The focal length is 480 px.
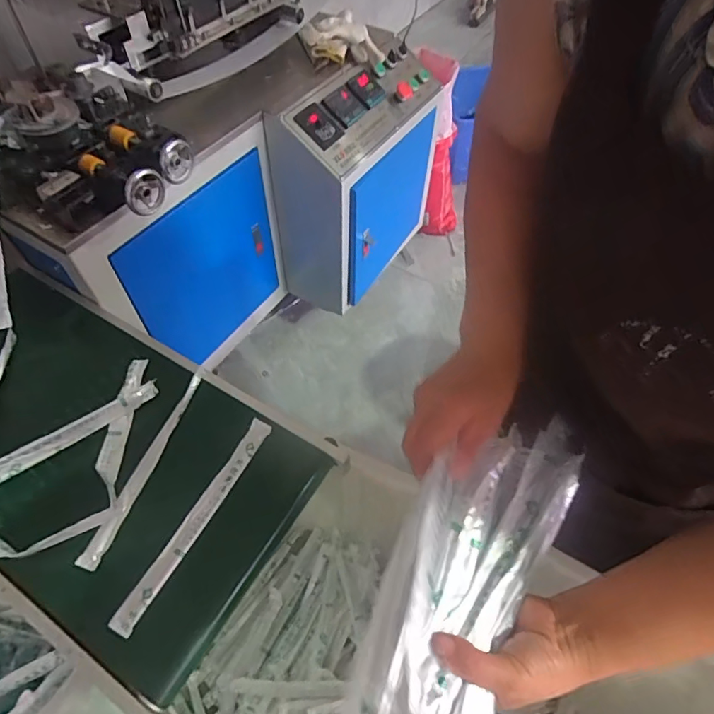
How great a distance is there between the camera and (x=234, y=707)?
827mm

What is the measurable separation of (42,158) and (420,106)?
2.478ft

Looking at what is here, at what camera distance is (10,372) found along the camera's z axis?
0.702 meters

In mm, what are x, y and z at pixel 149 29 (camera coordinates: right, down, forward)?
(-357, -563, 826)

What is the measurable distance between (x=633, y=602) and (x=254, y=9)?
1.133 metres

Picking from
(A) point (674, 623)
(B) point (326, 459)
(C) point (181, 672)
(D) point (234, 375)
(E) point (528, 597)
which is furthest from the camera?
(D) point (234, 375)

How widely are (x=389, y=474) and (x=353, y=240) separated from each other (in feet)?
1.927

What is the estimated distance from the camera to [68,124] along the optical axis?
26.61 inches

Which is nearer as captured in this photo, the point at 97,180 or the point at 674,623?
the point at 674,623

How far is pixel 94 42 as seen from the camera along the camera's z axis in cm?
77.9

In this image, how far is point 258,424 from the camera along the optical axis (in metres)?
0.649

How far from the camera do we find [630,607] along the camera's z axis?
319 mm

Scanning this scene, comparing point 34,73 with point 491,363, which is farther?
point 34,73

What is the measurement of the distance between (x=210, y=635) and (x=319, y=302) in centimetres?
83.3

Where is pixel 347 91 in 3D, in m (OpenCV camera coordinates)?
(-0.019, -0.542, 0.981)

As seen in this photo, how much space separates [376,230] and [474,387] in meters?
0.822

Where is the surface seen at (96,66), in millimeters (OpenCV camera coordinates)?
(-416, -465, 768)

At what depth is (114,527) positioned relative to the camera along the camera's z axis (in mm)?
571

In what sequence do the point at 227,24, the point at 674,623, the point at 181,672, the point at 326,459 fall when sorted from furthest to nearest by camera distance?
the point at 227,24
the point at 326,459
the point at 181,672
the point at 674,623

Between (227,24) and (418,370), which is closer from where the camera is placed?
(227,24)

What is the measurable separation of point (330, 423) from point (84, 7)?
0.917 meters

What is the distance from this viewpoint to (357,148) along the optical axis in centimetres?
94.9

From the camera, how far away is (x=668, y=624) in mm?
304
